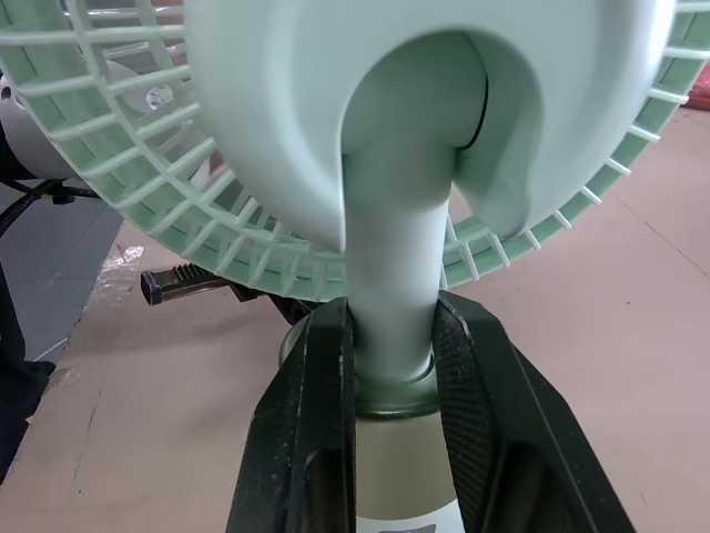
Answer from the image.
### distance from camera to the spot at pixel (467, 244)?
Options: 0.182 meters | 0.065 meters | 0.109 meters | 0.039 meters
0.109 meters

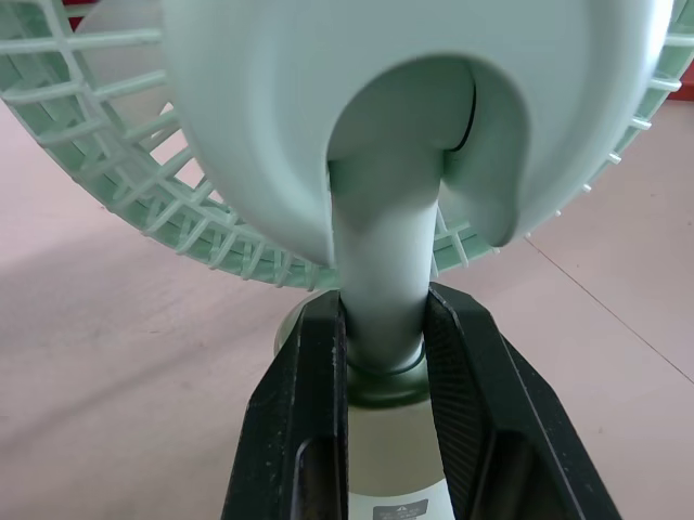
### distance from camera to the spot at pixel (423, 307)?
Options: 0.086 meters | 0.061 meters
0.086 meters

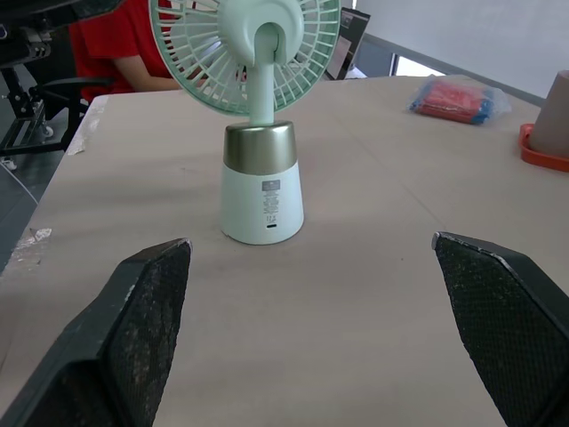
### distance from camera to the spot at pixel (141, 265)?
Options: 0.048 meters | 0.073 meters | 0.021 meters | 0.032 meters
0.073 meters

